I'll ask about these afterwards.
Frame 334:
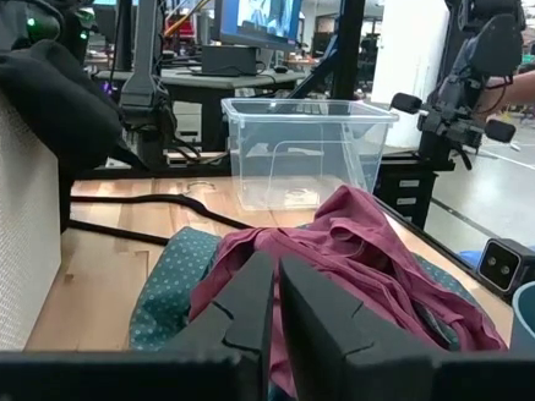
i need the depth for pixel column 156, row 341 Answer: It's roughly 26.8 centimeters from the lens.
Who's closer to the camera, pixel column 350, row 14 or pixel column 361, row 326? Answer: Pixel column 361, row 326 is closer.
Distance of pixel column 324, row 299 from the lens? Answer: The depth is 7.8 centimeters.
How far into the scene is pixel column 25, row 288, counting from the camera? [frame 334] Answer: 30.3 centimeters or so.
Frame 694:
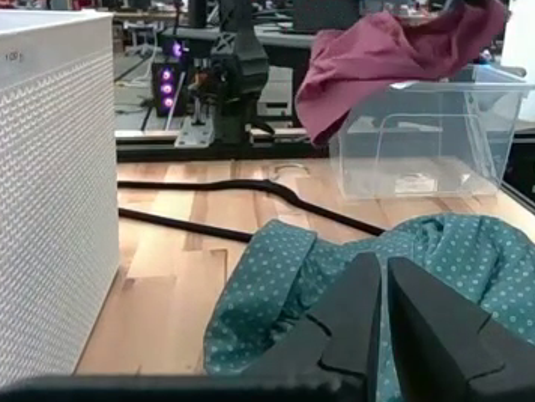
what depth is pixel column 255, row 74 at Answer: 70.6 centimeters from the camera.
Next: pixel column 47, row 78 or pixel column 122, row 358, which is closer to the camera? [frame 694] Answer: That's pixel column 47, row 78.
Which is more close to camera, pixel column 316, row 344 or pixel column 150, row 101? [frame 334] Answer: Pixel column 316, row 344 is closest.
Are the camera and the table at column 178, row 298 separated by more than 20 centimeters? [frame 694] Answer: Yes
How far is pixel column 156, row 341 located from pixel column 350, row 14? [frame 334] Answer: Somewhere around 66.3 centimeters.
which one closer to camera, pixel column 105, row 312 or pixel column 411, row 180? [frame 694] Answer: It looks like pixel column 105, row 312 is nearer.
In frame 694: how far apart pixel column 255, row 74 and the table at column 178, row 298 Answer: Approximately 39.6 centimeters.
